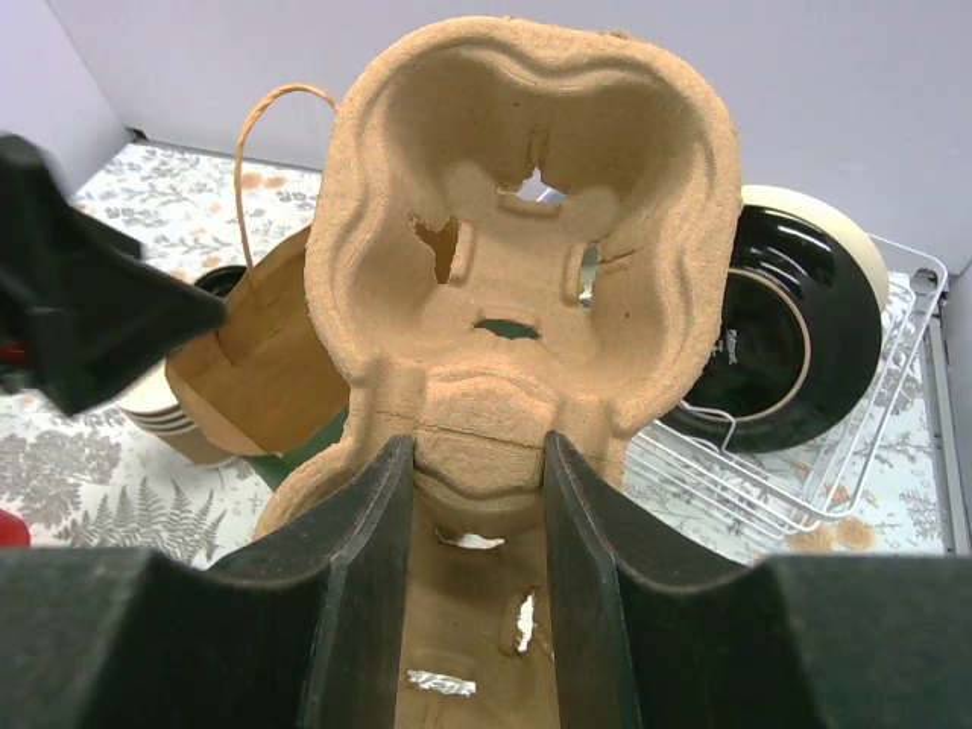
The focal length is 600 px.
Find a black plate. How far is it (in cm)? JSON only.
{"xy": [792, 368], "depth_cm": 46.3}
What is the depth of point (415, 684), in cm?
17.0
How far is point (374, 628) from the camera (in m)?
0.085
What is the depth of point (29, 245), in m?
0.190
